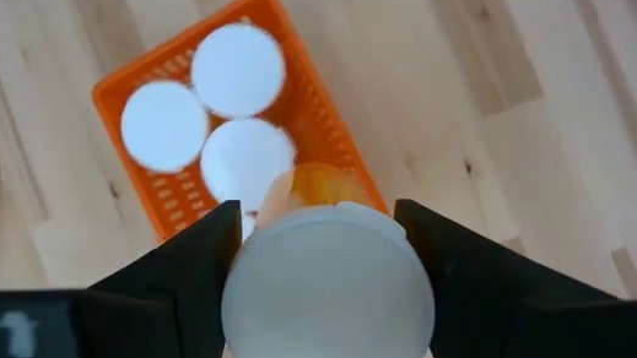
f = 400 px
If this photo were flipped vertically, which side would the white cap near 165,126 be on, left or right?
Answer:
left
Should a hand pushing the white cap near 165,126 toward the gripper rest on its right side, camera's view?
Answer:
no
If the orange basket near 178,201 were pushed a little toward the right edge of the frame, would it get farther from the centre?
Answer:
no
